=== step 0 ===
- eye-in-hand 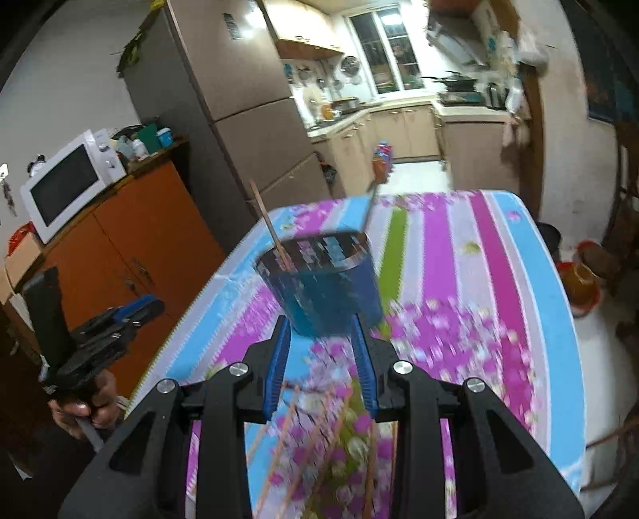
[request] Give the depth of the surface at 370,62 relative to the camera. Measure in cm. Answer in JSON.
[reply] {"result_cm": 247.0}
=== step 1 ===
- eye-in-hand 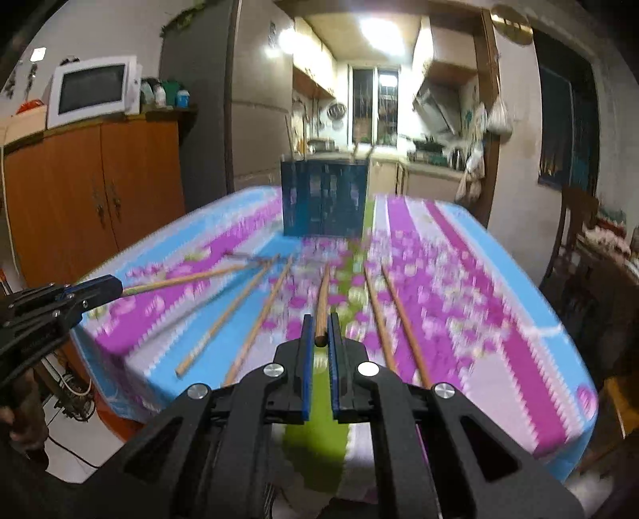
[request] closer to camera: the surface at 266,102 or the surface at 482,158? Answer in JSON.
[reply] {"result": "surface at 266,102"}
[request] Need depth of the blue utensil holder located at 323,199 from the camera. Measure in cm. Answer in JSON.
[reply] {"result_cm": 40.0}
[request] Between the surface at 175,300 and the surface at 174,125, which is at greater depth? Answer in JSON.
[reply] {"result": "surface at 174,125"}
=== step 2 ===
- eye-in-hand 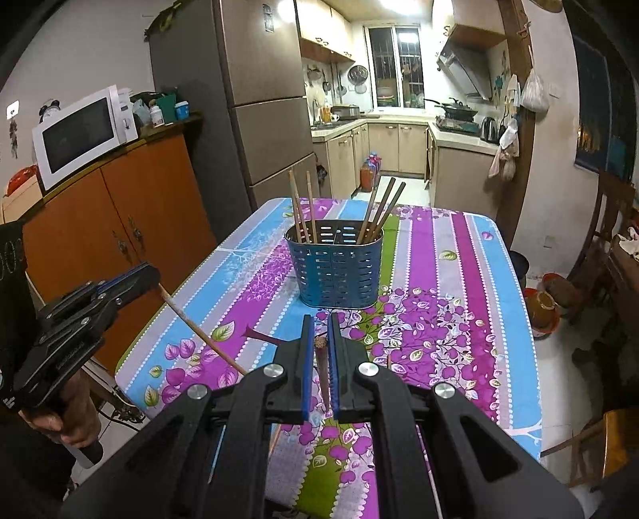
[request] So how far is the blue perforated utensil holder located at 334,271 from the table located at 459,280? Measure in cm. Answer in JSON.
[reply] {"result_cm": 27.4}
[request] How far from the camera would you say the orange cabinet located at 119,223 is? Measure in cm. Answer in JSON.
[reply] {"result_cm": 65.7}
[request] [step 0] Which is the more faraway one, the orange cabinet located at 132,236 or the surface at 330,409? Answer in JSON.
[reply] {"result": "orange cabinet located at 132,236"}
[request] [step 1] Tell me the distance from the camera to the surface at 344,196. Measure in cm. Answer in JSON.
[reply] {"result_cm": 39.4}
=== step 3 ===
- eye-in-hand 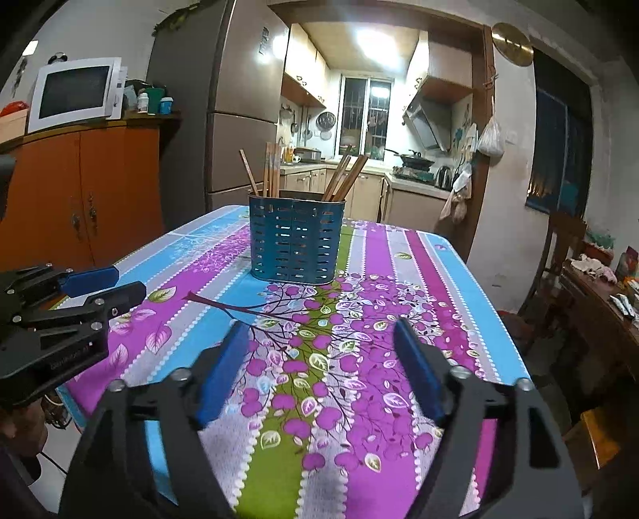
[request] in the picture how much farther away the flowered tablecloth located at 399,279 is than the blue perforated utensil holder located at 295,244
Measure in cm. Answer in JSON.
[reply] {"result_cm": 7.3}
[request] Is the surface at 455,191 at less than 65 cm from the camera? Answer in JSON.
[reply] {"result": false}
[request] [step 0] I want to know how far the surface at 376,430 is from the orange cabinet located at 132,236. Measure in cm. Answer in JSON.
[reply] {"result_cm": 95.3}
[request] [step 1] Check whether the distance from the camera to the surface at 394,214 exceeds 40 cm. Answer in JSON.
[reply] {"result": true}
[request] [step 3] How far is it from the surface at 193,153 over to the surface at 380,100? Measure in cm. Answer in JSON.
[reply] {"result_cm": 324.4}
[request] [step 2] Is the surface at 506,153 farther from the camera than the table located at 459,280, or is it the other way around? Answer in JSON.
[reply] {"result": "surface at 506,153"}
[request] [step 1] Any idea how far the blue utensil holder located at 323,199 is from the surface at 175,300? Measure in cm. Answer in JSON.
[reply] {"result_cm": 27.6}
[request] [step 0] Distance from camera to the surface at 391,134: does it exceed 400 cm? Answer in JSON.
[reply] {"result": false}
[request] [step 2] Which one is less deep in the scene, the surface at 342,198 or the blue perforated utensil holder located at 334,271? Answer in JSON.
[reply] {"result": "blue perforated utensil holder located at 334,271"}
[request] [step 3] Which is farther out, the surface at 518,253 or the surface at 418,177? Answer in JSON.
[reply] {"result": "surface at 418,177"}
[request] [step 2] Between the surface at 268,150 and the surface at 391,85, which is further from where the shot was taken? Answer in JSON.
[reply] {"result": "surface at 391,85"}
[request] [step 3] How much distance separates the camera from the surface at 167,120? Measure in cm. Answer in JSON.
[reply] {"result_cm": 77.7}
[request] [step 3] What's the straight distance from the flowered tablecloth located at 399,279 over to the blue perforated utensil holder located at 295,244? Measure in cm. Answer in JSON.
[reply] {"result_cm": 21.2}
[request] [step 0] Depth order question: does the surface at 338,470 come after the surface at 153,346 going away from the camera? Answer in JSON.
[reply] {"result": false}
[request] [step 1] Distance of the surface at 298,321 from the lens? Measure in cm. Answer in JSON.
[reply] {"result_cm": 24.5}
